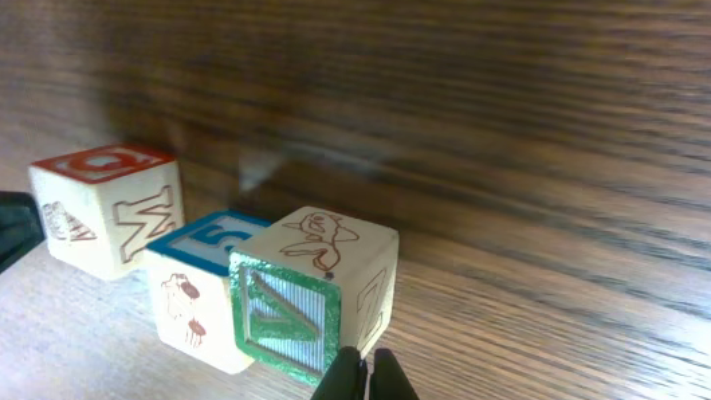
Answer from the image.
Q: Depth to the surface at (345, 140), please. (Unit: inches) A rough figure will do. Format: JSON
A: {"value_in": 4}
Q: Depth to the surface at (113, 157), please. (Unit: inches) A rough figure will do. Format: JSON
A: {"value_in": 5}
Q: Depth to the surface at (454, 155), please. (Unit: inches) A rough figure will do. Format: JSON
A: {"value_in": 4}
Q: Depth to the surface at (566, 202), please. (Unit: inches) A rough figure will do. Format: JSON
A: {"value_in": 4}
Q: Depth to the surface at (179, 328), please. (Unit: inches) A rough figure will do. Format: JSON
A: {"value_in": 5}
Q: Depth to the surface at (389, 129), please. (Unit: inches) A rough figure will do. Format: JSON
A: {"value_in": 4}
